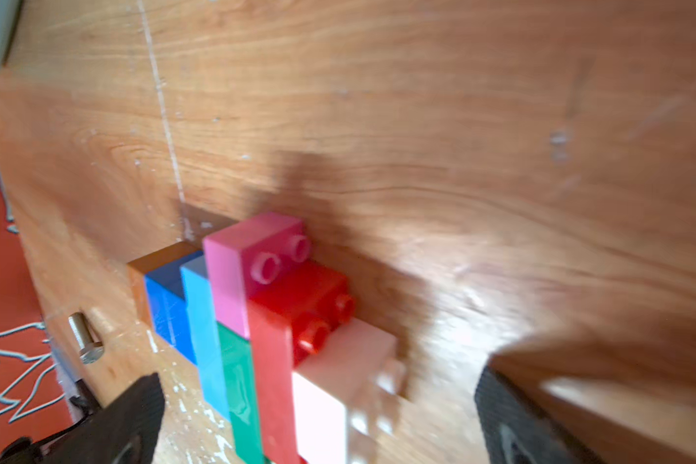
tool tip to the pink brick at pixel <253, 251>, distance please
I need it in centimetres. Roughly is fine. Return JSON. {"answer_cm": 4}
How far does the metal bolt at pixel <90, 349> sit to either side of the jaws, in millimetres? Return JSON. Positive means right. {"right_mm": -255}
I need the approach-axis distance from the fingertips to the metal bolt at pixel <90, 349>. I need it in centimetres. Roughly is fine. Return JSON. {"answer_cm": 19}
